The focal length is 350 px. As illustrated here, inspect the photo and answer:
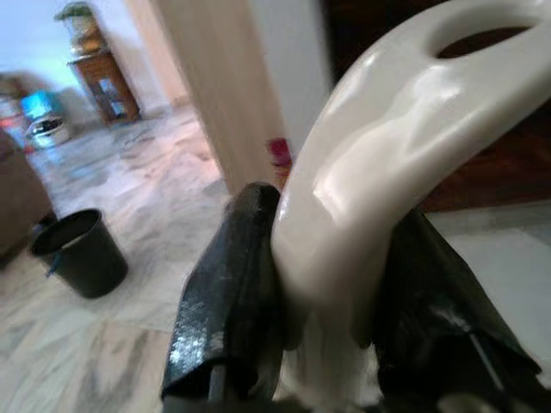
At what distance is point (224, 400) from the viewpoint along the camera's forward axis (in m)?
0.083

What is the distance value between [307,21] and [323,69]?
0.120 meters

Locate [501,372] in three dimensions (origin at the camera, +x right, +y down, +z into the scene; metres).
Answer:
(0.048, 0.036, 0.074)

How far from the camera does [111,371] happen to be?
102.2 centimetres

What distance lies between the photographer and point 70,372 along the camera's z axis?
3.495 feet

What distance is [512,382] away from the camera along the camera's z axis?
7.3cm

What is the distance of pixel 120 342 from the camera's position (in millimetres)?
1108

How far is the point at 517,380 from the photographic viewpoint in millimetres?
75

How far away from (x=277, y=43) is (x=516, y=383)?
929mm

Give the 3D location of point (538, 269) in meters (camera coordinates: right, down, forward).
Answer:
(0.672, 0.174, 0.891)

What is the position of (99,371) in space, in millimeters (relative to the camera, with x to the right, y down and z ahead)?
(-531, 507, 1035)

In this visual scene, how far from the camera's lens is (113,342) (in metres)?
1.117

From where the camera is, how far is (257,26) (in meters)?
0.882

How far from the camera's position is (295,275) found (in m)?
0.064
